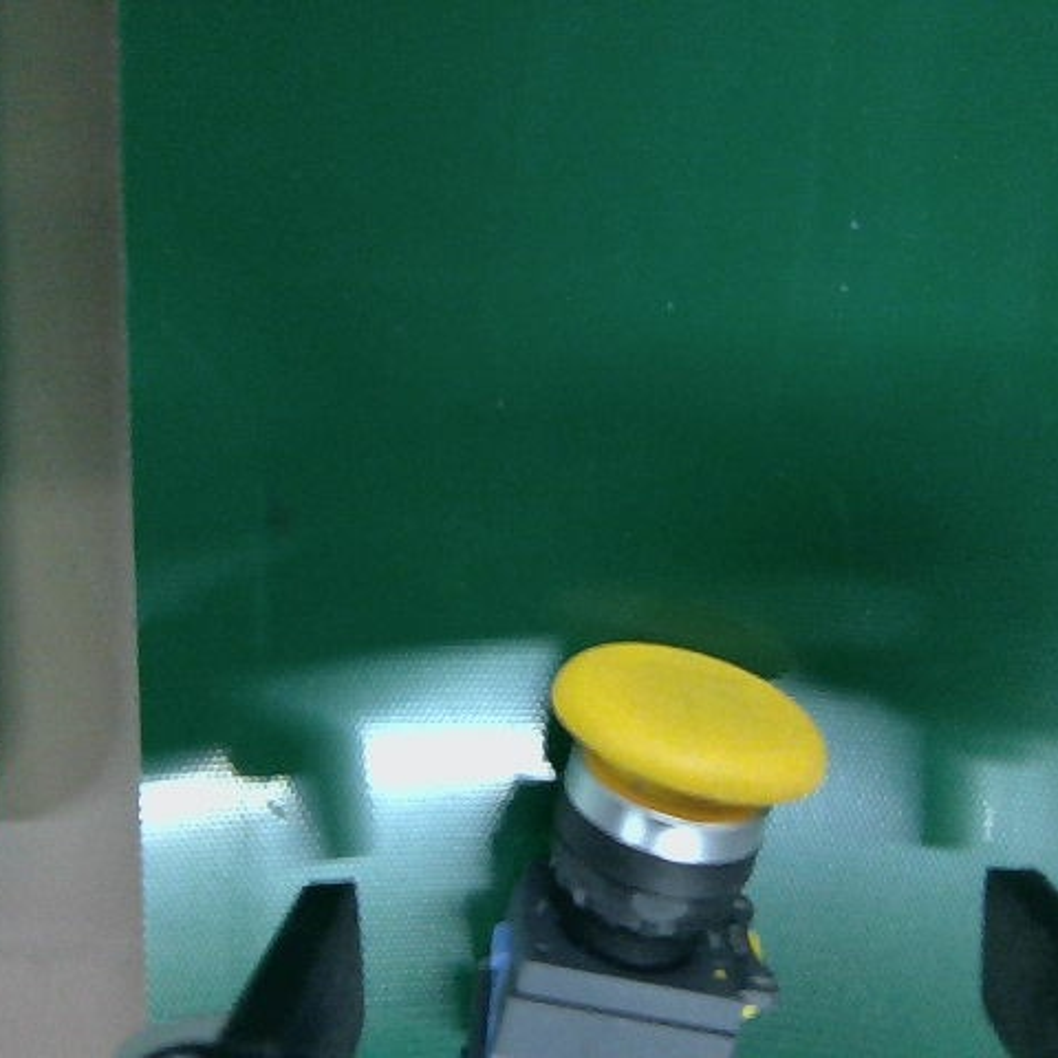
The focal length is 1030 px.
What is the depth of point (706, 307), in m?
0.145
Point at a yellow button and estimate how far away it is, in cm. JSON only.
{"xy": [679, 721], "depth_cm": 13.8}
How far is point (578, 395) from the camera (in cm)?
14.7
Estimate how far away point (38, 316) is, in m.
0.209
